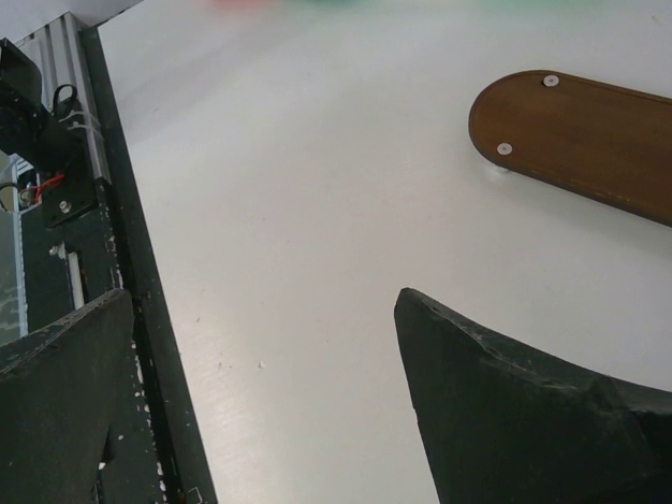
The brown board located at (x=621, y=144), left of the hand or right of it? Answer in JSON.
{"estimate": "right"}
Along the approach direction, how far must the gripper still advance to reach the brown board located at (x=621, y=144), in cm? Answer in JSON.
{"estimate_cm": 20.1}
